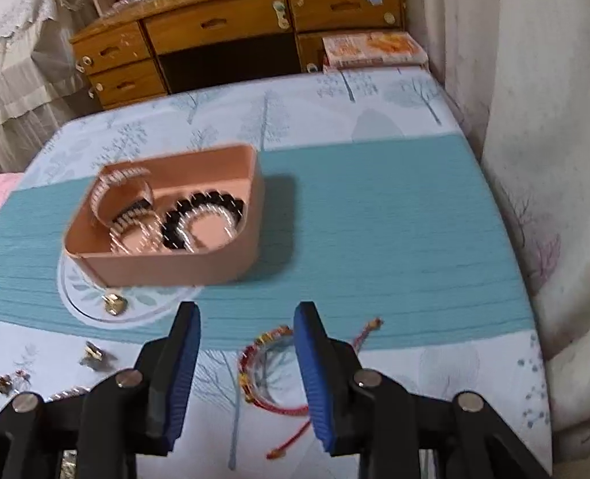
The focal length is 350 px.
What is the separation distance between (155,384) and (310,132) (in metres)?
0.360

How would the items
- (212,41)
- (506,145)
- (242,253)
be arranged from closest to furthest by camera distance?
(242,253), (506,145), (212,41)

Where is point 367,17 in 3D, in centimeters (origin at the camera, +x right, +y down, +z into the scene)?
(23.8, -64.7, 87.6)

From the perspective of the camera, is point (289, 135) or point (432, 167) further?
point (289, 135)

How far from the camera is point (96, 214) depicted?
0.302m

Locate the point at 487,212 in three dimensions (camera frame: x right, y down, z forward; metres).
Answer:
(0.174, -0.021, 0.282)

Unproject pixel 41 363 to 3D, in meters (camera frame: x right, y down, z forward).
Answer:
(-0.224, 0.119, 0.242)

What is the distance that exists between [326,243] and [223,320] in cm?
10.3

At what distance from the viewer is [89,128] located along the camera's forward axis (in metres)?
0.516

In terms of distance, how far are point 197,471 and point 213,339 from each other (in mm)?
99

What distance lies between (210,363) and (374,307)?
0.123 m

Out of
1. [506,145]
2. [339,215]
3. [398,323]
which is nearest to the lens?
[398,323]

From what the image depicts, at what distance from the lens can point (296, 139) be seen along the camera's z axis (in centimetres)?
38.8

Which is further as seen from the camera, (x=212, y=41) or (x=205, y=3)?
(x=212, y=41)

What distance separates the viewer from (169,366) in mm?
80

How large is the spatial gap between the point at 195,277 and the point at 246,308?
1.90 inches

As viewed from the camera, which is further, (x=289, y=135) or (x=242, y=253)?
(x=289, y=135)

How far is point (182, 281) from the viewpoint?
276 millimetres

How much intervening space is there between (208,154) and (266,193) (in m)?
0.068

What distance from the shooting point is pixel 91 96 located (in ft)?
3.779

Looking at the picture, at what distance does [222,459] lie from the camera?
0.190m

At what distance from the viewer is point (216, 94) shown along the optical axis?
49.6cm

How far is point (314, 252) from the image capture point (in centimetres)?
28.6
